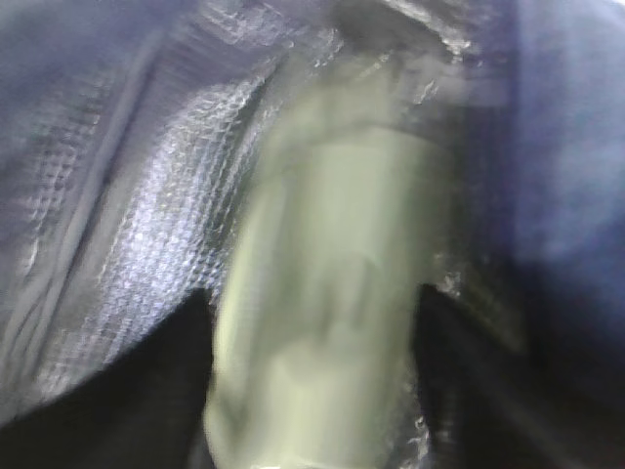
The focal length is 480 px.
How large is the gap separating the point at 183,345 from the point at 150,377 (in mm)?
10

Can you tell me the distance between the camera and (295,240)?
9.5 cm

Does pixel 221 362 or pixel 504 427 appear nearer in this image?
pixel 504 427

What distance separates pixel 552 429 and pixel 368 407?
3.7 centimetres

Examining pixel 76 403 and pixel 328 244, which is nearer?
pixel 76 403

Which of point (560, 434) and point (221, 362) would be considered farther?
point (221, 362)

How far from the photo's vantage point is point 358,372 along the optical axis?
3.65 inches

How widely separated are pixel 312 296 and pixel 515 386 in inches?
1.50

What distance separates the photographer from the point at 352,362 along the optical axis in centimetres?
9.2

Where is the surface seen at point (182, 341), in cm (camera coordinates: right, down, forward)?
(-2.4, 2.3, 8.7)

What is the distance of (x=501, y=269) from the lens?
0.112m

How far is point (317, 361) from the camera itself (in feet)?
0.301

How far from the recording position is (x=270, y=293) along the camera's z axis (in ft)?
0.314

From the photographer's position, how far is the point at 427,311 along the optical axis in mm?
100

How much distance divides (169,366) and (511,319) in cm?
7.5

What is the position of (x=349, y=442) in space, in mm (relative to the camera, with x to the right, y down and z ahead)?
(6, 43, 91)

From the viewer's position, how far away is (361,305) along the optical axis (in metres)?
0.095

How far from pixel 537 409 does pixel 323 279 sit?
0.042 m

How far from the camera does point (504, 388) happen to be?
73 mm

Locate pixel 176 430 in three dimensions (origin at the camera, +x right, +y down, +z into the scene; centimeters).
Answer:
(-1.9, 3.0, 6.7)
